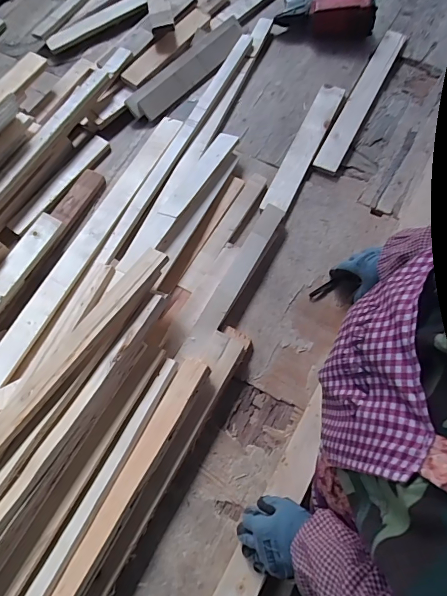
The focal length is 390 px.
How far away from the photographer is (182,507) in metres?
0.628

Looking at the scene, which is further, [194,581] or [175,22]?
[175,22]

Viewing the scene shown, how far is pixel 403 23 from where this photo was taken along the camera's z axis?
1.009 m

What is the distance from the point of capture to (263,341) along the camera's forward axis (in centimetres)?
72.8

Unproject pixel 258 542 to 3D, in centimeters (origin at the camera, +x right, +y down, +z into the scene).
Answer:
(4.6, 31.7, 51.3)

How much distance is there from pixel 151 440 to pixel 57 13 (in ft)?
3.735

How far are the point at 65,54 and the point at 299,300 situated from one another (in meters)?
0.887

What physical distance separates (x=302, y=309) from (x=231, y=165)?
347mm

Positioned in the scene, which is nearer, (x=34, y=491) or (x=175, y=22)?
(x=34, y=491)

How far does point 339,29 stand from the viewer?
984 millimetres

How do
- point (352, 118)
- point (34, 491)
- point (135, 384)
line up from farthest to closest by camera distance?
point (352, 118) > point (135, 384) > point (34, 491)

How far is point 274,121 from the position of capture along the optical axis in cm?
92.7

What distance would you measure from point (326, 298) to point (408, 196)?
285mm

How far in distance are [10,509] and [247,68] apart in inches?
40.04

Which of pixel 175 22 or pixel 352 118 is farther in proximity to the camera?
pixel 175 22

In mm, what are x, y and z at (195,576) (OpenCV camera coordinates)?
(-42, 417, 590)

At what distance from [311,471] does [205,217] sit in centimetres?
49.7

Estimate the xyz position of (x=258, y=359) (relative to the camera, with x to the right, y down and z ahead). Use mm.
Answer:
(64, 112, 714)

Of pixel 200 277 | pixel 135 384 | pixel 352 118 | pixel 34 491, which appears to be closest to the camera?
pixel 34 491

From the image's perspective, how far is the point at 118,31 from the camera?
3.453 feet

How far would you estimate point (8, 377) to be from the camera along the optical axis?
68.7 centimetres

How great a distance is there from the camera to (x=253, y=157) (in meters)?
0.880

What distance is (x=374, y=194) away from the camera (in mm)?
831
